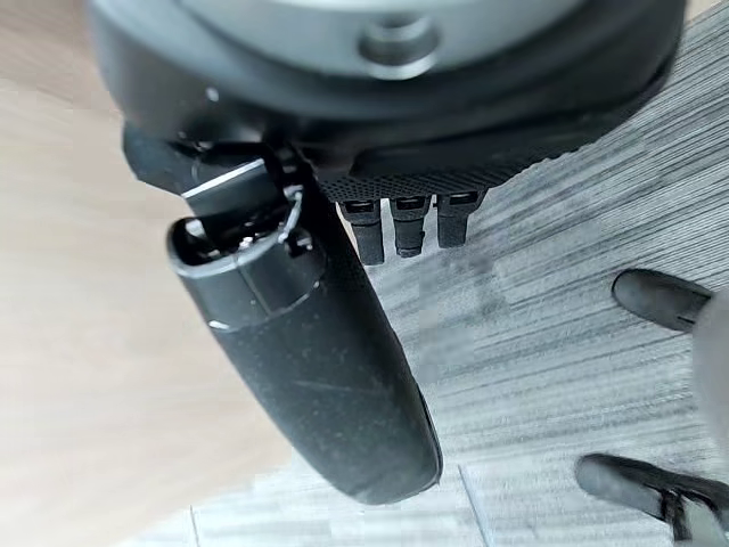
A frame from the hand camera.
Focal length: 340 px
The spot at (165,178) or the spot at (531,290), which one's closer? Answer in a sentence.
The nearer one is the spot at (165,178).
What's the distance to the spot at (64,479) from the camera position? Tell me briefly.
Roughly 31.6 cm from the viewpoint.
How far is the spot at (47,407) away from the spot at (64,479)? Tell me briefly.
Approximately 7.0 cm.
What's the camera's distance to the spot at (85,392)? Answer in a sentence.
The camera is 33.3 cm from the spot at (85,392).
What's the depth to the spot at (47,407)? Answer in a sentence.
It's roughly 31.0 cm from the lens.
Need the farther of the spot at (238,293) and the spot at (525,177) from the camera. Answer in a sentence.
It would be the spot at (525,177).
